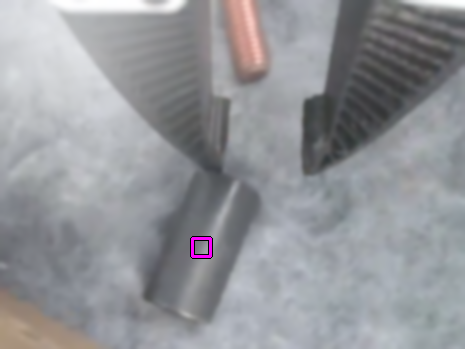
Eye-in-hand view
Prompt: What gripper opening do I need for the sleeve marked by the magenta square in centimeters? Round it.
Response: 2 cm

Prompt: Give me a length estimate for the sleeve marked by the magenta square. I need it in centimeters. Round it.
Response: 4 cm

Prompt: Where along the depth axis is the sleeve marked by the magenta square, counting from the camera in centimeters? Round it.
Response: 13 cm

